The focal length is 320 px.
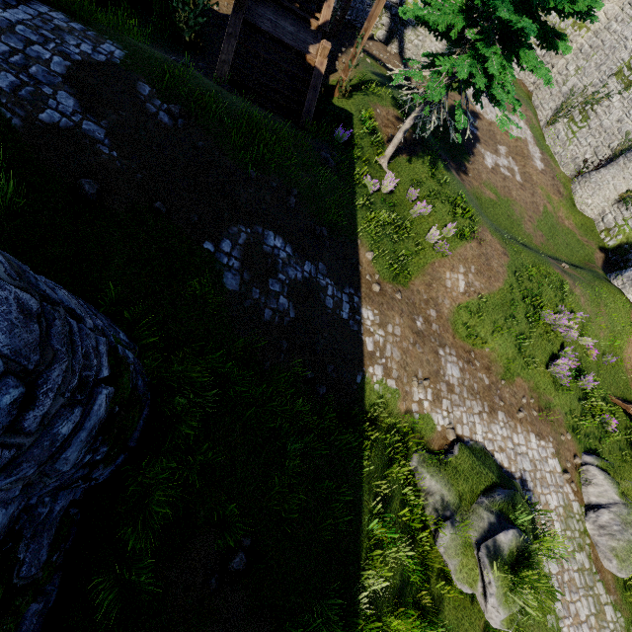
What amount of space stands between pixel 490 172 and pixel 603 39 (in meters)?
19.9

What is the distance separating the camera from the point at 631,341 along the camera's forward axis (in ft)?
55.2

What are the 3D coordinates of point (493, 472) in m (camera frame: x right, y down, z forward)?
(5.34, 4.72, 9.52)

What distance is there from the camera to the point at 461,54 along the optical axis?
10773 mm

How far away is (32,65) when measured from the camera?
5.49 metres

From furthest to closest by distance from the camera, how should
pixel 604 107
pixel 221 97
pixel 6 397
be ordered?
pixel 604 107 → pixel 221 97 → pixel 6 397

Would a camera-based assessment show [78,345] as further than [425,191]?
No

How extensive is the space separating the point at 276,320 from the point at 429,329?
6.40 meters

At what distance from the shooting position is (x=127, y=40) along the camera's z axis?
7477mm

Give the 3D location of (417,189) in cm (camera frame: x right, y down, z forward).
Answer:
(457, -573, 1428)

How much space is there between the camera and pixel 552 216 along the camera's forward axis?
21922 mm

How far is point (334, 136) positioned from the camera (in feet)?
40.0

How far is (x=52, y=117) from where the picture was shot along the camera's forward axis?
539 cm

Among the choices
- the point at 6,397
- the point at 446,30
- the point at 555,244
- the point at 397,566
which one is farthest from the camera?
the point at 555,244

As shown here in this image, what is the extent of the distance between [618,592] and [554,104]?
119ft

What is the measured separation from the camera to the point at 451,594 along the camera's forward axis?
766 cm

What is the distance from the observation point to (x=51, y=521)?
3699mm

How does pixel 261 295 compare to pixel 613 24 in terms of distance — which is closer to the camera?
pixel 261 295

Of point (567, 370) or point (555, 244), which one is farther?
point (555, 244)

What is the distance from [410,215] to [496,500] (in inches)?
407

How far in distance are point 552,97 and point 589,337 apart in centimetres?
2682

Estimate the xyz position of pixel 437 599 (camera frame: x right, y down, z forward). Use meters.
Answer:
(2.92, 6.80, 7.57)

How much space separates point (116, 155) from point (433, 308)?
10458mm
